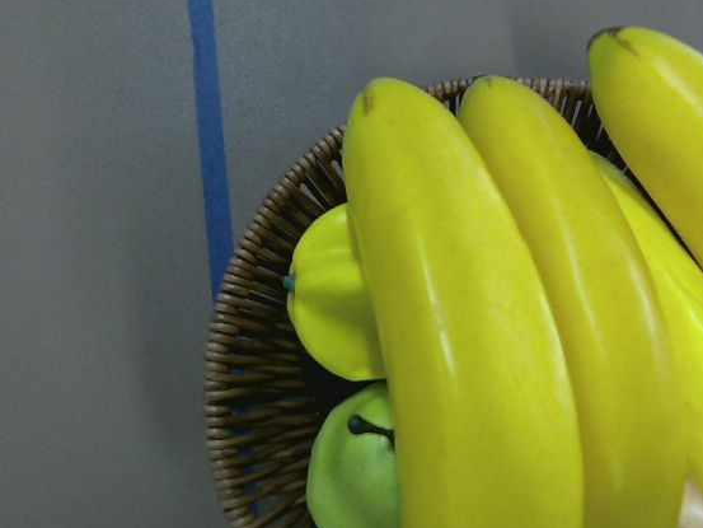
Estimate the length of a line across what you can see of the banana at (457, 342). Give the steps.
True size ≈ 4.2 cm
Edge pixels: (381, 351), (555, 332)
Apparent size = √((555 − 381)² + (351 − 332)²) = 175 px
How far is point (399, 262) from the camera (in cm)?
14.3
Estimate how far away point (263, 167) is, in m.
0.248
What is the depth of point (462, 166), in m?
0.152
